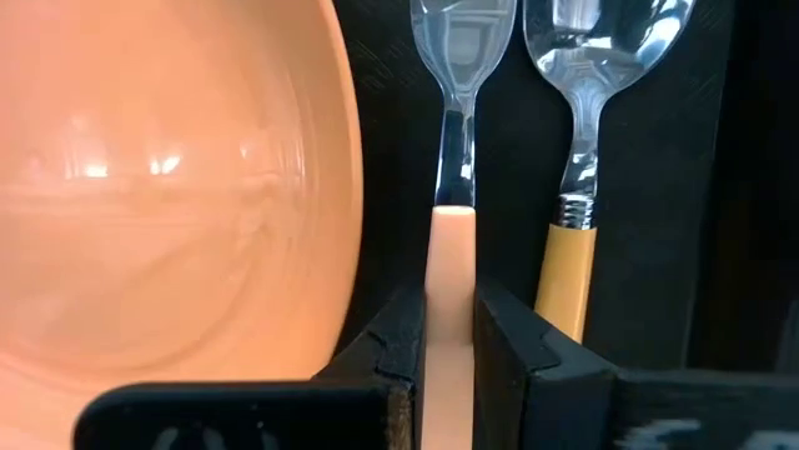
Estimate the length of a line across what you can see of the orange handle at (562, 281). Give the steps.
True size ≈ 1.4 cm
Edges: (541, 279), (588, 285)
Size in the image = √((588 − 541)² + (285 − 279)²) = 47 px
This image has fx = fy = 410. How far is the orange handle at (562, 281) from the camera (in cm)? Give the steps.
Depth = focal length × true size ÷ size in the image = 410 × 1.4 ÷ 47 = 12.2 cm
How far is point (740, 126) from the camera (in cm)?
11.2
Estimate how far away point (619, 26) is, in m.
0.106
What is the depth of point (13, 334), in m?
0.162
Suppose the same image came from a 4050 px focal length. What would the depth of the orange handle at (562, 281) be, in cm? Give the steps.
Depth = focal length × true size ÷ size in the image = 4050 × 1.4 ÷ 47 = 120.6 cm
